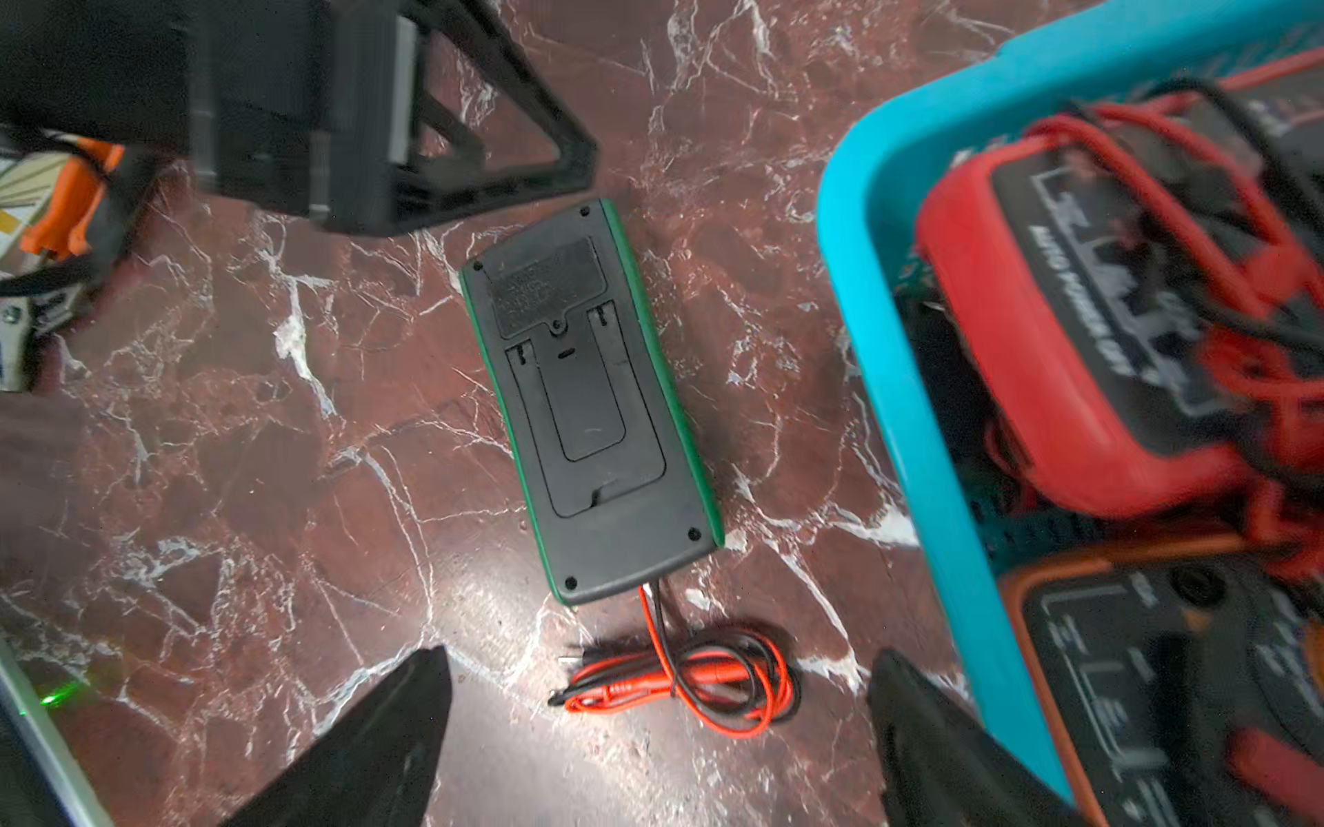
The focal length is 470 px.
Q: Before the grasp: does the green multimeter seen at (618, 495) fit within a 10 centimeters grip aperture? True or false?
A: True
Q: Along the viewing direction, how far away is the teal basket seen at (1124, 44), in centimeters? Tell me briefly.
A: Close to 12.7 centimeters.
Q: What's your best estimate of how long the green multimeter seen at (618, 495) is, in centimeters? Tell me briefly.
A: Best guess, 16.5 centimeters.
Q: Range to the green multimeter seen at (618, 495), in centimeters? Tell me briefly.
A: Looks like 19.9 centimeters.
